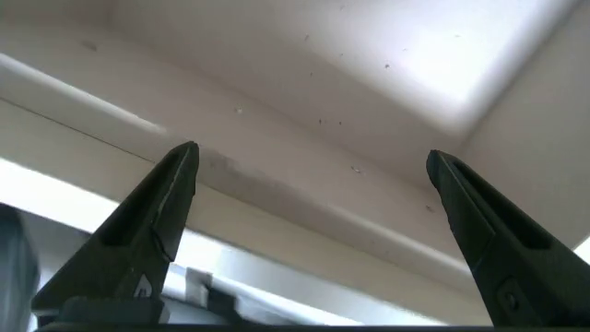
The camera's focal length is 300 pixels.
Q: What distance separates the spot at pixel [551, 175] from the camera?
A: 19.1cm
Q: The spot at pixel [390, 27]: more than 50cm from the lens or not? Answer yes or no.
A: no
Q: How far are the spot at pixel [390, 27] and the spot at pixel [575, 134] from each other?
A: 14.5cm
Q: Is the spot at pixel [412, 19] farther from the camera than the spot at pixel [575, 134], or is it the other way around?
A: the spot at pixel [412, 19]
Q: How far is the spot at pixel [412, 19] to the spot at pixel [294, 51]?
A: 9.6cm
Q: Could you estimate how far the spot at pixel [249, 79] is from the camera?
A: 25.0cm
